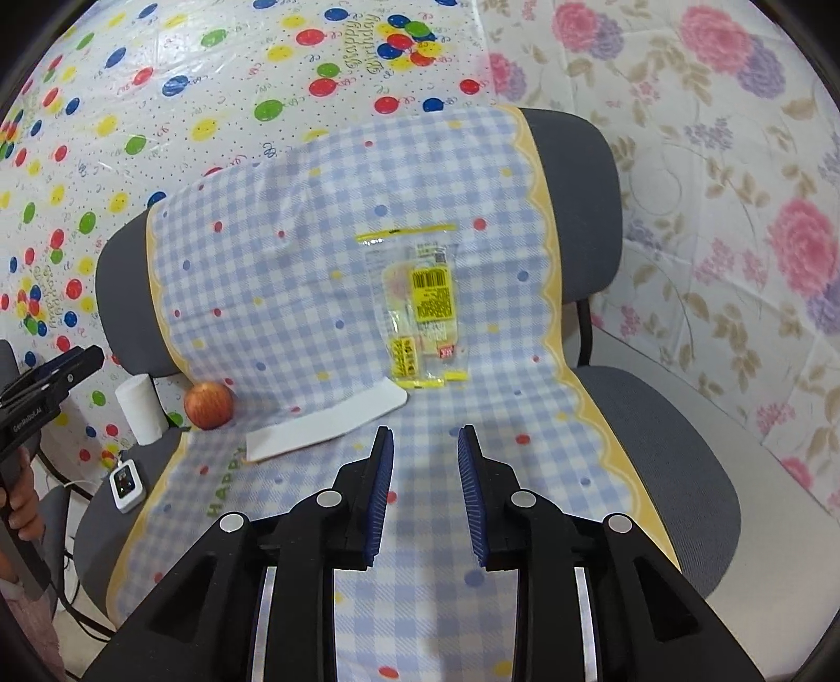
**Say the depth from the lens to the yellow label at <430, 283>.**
about 15.1 inches

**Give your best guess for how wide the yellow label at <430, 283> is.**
about 1.9 inches

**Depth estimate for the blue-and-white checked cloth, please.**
about 14.7 inches

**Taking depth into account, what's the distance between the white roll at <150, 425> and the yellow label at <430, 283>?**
about 19.8 inches

